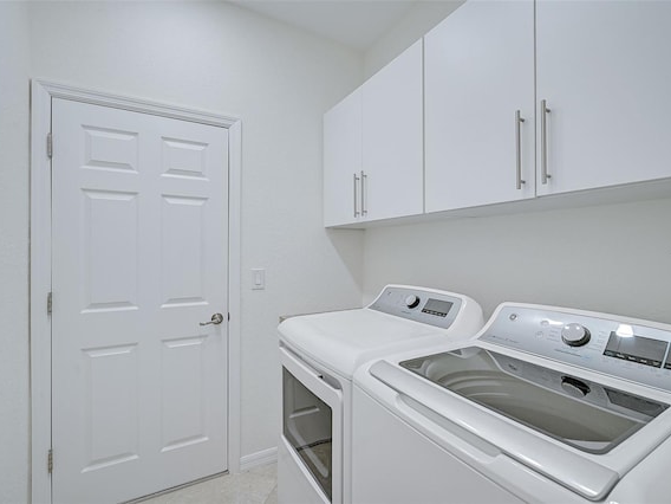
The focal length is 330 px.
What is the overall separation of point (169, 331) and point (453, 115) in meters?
1.75

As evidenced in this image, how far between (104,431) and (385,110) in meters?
2.13

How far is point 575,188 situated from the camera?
3.05 ft

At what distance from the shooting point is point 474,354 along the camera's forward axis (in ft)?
3.59

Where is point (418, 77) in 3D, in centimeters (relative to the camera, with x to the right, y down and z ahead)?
(36, -75, 143)

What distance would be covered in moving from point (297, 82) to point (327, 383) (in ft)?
6.27

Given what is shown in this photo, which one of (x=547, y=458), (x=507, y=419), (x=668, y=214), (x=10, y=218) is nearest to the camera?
(x=547, y=458)

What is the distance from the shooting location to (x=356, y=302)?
2415 millimetres

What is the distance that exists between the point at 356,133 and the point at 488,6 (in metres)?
0.85

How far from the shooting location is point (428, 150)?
1.39m

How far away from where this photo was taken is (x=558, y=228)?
131 cm

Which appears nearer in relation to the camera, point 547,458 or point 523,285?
point 547,458

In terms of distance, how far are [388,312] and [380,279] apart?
590mm

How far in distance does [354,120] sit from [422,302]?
1.07 metres

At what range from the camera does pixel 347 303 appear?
2373mm

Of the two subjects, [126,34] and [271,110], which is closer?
[126,34]

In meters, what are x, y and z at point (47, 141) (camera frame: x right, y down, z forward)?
(-1.35, -0.52, 1.55)

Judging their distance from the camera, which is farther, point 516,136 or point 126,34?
point 126,34

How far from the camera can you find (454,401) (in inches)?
29.6

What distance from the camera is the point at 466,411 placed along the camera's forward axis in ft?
2.35

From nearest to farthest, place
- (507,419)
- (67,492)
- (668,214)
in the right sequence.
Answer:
1. (507,419)
2. (668,214)
3. (67,492)

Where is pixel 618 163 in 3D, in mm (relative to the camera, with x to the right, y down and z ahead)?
(712, -221, 841)

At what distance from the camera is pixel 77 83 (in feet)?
5.27
